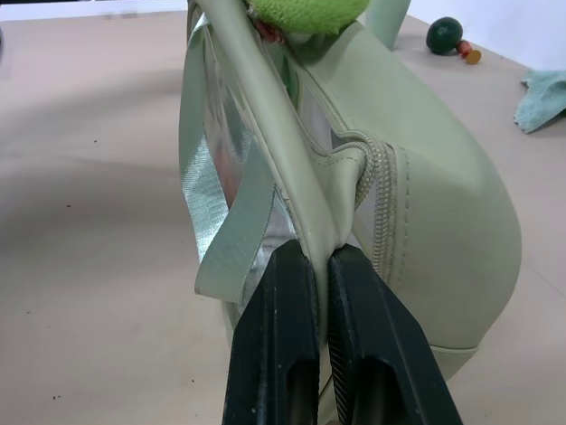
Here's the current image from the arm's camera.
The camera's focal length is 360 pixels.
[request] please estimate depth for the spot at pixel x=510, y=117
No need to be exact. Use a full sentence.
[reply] Looking through the camera, the spot at pixel x=510, y=117 is about 46 cm away.
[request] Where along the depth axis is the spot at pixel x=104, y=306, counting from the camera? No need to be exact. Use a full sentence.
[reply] The depth of the spot at pixel x=104, y=306 is 23 cm.
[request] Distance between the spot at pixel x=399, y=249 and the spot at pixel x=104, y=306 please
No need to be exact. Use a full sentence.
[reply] The Euclidean distance from the spot at pixel x=399, y=249 to the spot at pixel x=104, y=306 measures 20 cm.
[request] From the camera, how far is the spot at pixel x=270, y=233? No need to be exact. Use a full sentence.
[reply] The spot at pixel x=270, y=233 sits 12 cm from the camera.
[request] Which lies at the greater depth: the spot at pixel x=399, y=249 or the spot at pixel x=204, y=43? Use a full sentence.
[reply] Seen from the camera, of the spot at pixel x=399, y=249 and the spot at pixel x=204, y=43 the further one is the spot at pixel x=204, y=43.
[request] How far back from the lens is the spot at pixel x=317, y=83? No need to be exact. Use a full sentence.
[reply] The distance from the camera to the spot at pixel x=317, y=83 is 14 cm.
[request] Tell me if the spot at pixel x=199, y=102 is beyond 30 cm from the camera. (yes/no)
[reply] No
